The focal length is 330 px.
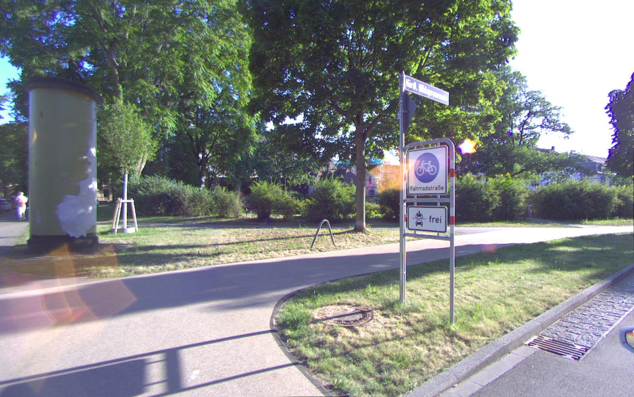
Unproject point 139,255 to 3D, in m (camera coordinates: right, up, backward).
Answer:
(-3.99, -1.17, -7.21)

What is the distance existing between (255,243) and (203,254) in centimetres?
178

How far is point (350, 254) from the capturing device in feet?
25.0

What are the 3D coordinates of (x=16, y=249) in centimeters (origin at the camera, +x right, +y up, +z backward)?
(-760, -118, -816)

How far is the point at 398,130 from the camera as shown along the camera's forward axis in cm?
440

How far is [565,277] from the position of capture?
6109 mm

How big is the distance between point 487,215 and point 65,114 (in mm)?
19782

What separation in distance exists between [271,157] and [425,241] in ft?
137

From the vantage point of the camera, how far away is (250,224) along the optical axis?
15462 mm

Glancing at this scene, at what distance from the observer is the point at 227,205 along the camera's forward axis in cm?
1876

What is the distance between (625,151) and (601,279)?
10.2m

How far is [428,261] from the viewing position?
6.99 meters

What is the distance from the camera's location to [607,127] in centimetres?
1369

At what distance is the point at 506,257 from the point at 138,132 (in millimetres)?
13738

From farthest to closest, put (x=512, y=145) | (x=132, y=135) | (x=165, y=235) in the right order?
(x=512, y=145) → (x=132, y=135) → (x=165, y=235)

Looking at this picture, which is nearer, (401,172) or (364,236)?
(401,172)

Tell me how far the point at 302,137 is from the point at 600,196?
69.2ft

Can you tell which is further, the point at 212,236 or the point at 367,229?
the point at 367,229

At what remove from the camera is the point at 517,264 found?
696 cm

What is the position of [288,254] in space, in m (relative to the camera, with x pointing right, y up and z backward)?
(-0.72, -1.21, -7.58)

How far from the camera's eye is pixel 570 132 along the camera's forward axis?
4868cm

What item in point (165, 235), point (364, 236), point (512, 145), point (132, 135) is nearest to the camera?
point (364, 236)

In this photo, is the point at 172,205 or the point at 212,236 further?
the point at 172,205
